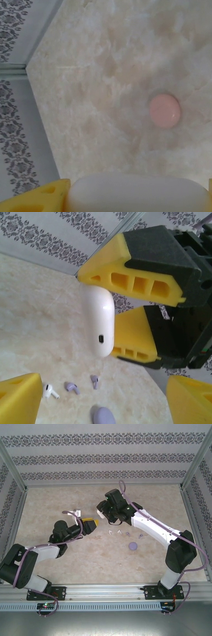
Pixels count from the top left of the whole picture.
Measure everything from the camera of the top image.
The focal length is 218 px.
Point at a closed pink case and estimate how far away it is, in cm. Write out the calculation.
Pixel: (165, 110)
Edge pixels: (165, 93), (165, 128)
Size in the image = 128 − 93 = 35 px
Actual size ≈ 4.9 cm
Depth = focal length × actual size ÷ size in the image = 218 × 4.9 ÷ 35 = 30.5 cm
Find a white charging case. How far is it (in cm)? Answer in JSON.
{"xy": [138, 207], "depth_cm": 7.2}
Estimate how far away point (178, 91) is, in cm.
30.1
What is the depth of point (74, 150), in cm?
52.6
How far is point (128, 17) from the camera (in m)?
0.345
